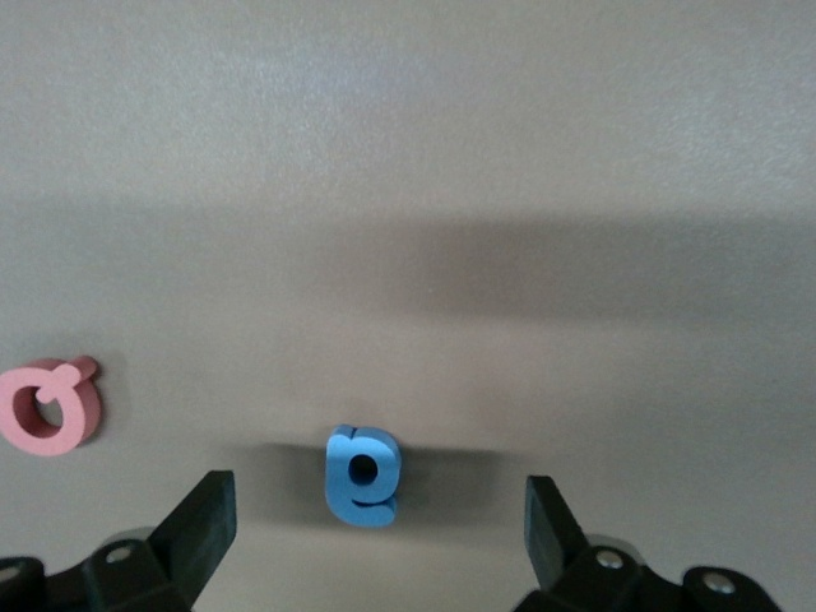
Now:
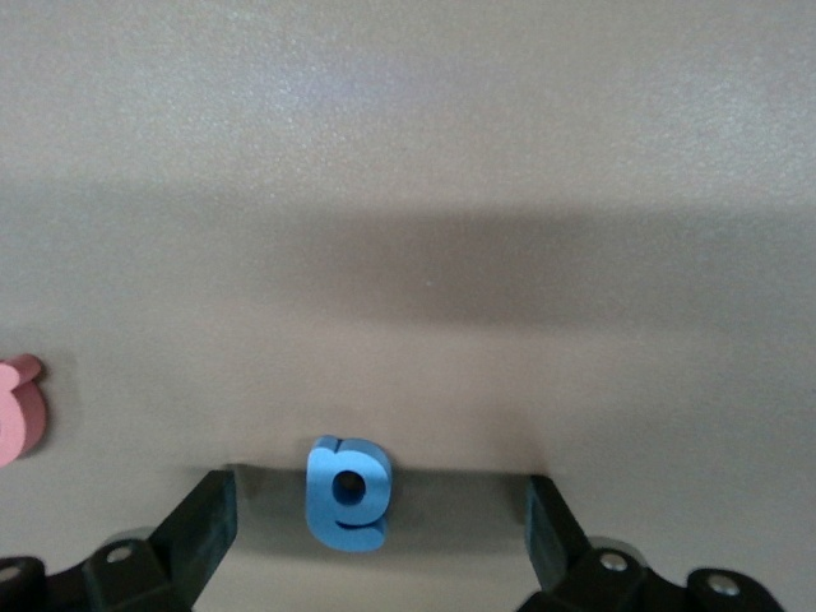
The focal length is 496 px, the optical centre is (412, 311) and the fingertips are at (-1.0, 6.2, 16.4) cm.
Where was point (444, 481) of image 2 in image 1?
[449, 462]
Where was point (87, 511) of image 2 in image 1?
[135, 493]
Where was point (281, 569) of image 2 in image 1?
[305, 541]
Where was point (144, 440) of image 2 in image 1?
[184, 430]
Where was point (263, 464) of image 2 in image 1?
[290, 448]
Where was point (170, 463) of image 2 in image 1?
[206, 450]
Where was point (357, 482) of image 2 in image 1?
[370, 464]
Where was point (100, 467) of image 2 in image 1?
[146, 454]
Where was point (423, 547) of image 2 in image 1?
[431, 522]
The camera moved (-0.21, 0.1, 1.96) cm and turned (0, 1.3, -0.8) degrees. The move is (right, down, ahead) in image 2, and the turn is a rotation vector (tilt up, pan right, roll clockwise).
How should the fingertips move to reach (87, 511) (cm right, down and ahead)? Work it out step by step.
Match in image 1: (135, 493)
Lens distortion: small
Without the rotation = (135, 493) rotated by (0, -1.3, 0.8) degrees = (117, 491)
Disparity in x = 117 - 87 = 30 px
Pixels from centre = 117 - 412 = -295 px
Depth = (focal length * move right - pixels from centre * move ahead) / disparity = (496 * (-0.21) - (-295) * 1.96) / 30 = (-104.16 - (-578.2)) / 30 = 474.04 / 30 = 15.8 cm
Right of the camera: about -10.5 cm
Down from the camera: about 6.5 cm
Offset = (right, down, depth) - fingertips = (-10.5, 6.5, 15.8) - (-1.0, 6.2, 16.4) = (-9.5, 0.3, -0.6) cm
Would the fingertips close on that exact spot? no
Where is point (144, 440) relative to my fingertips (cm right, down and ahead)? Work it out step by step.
Match in image 1: (184, 430)
Lens distortion: small
Without the rotation = (184, 430) rotated by (0, -1.3, 0.8) degrees = (169, 428)
Disparity in x = 169 - 144 = 25 px
Pixels from centre = 169 - 412 = -243 px
Depth = (focal length * move right - pixels from centre * move ahead) / disparity = (496 * (-0.21) - (-243) * 1.96) / 25 = (-104.16 - (-476.28)) / 25 = 372.12 / 25 = 14.9 cm
Right of the camera = (x - centre x) * depth / focal length = (144 - 412) * 14.9 / 496 = -8.1 cm
Down from the camera = (y - centre y) * depth / focal length = (440 - 311) * 14.9 / 496 = 3.9 cm
Offset = (right, down, depth) - fingertips = (-8.1, 3.9, 14.9) - (-1.0, 6.2, 16.4) = (-7.1, -2.3, -1.5) cm
Would the fingertips close on that exact spot? no
